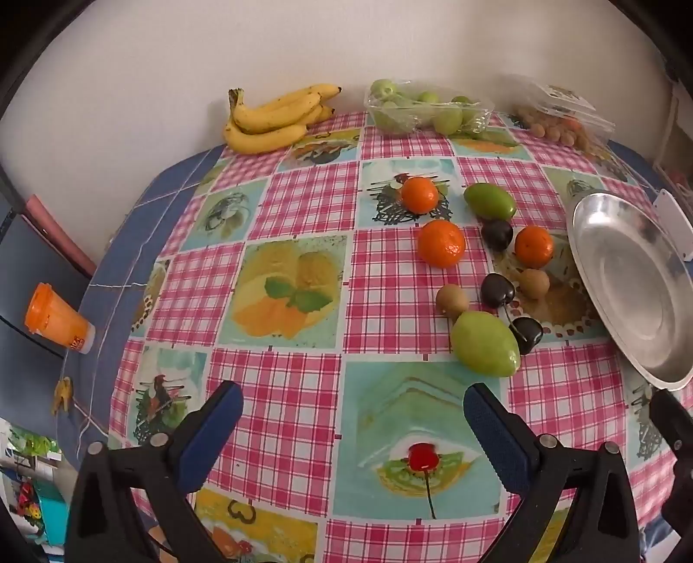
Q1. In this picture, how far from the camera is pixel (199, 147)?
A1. Its depth is about 48.1 cm.

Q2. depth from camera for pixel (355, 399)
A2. Its depth is about 18.2 cm.

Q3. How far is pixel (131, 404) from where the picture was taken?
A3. 21.2 cm from the camera.

